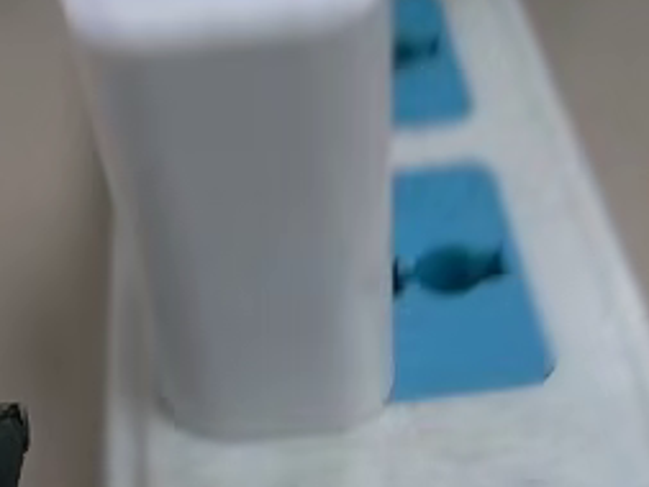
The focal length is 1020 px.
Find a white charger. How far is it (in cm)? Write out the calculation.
Position in the image: (232, 103)
Opposite edges: (90, 109), (390, 93)
Apparent size = sqrt((390 - 90)^2 + (109 - 93)^2) = 300 px
True size: about 2.3 cm
Distance from the camera = focal length * true size / apparent size = 1020 * 2.3 / 300 = 7.8 cm
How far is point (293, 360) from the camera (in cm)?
9.2
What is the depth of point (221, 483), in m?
0.096
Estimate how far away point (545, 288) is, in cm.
10.8
